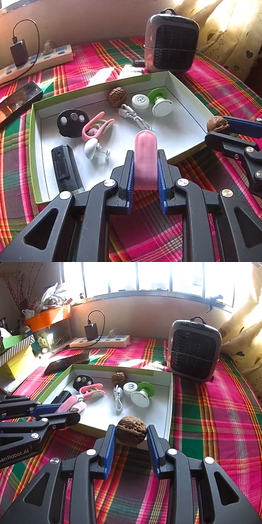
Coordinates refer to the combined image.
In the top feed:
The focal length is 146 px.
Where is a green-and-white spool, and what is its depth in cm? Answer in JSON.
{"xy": [161, 103], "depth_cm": 20.6}
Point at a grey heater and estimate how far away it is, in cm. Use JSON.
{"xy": [171, 47], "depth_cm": 27.2}
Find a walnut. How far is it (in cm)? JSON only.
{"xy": [218, 124], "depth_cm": 13.4}
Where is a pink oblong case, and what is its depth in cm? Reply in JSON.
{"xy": [145, 159], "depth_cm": 10.5}
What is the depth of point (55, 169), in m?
0.133
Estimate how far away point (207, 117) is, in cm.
20.7
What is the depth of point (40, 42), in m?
0.360
